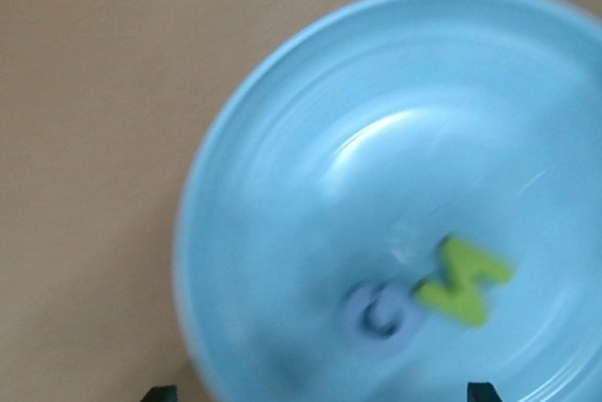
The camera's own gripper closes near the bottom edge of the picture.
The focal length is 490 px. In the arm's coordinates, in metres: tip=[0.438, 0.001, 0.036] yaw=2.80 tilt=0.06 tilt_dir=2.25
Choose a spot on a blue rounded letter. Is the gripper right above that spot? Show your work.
Blue rounded letter: pixel (380, 310)
Going straight down, the gripper lands at: (323, 348)
Gap right in the image: about 0.024 m
Gap up in the image: about 0.016 m
Image right, in the arm's axes = (cos(yaw), sin(yaw)) = (cos(2.80), sin(2.80)) = (-0.942, 0.335)
Image up, in the arm's axes = (-sin(yaw), cos(yaw)) = (-0.335, -0.942)
Move = gap right * image right + gap up * image up = 0.024 * (-0.942, 0.335) + 0.016 * (-0.335, -0.942) = (-0.028, -0.007) m
Goal = tip + move = (0.438, 0.001) + (-0.028, -0.007) = (0.410, -0.006) m
Distance to move = sqrt((-0.028)^2 + (-0.007)^2) = 0.029 m
Lined up (within 0.02 m)? 0.029 >= 0.02, so no
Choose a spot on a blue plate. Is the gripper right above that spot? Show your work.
Blue plate: pixel (326, 123)
Going straight down, the gripper lands at: (323, 348)
Gap right in the image: about 0.003 m
Gap up in the image: about 0.089 m
Image right, in the arm's axes = (cos(yaw), sin(yaw)) = (cos(2.80), sin(2.80)) = (-0.942, 0.335)
Image up, in the arm's axes = (-sin(yaw), cos(yaw)) = (-0.335, -0.942)
Move = gap right * image right + gap up * image up = 0.003 * (-0.942, 0.335) + 0.089 * (-0.335, -0.942) = (-0.033, -0.083) m
Goal = tip + move = (0.438, 0.001) + (-0.033, -0.083) = (0.405, -0.082) m
Distance to move = sqrt((-0.033)^2 + (-0.083)^2) = 0.089 m
Lined up (within 0.02 m)? 0.089 >= 0.02, so no
